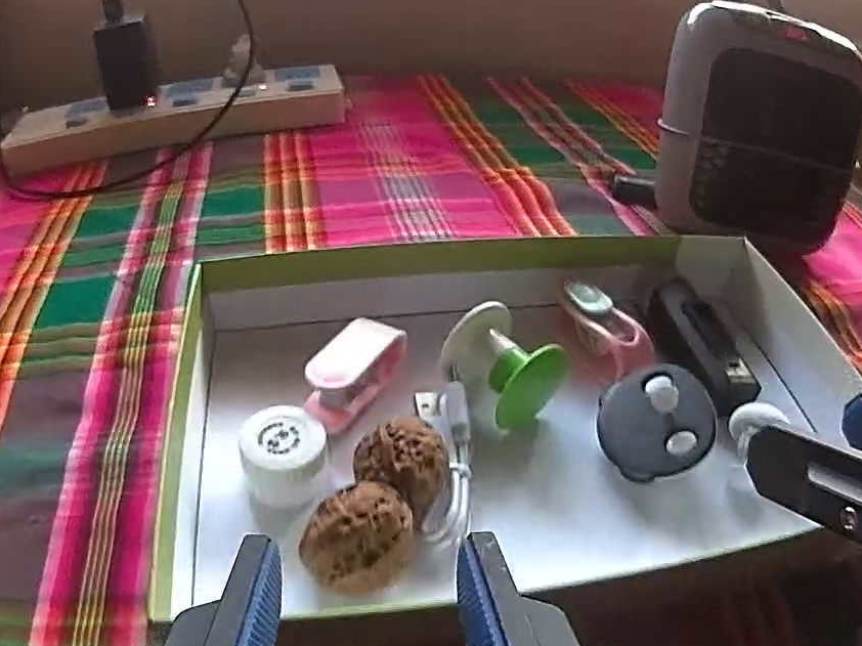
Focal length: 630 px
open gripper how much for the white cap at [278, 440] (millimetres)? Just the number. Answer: 26
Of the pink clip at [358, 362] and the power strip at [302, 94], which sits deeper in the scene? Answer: power strip
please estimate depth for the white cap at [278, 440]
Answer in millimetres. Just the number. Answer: 188
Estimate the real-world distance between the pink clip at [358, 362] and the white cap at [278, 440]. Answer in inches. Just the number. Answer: 1.5
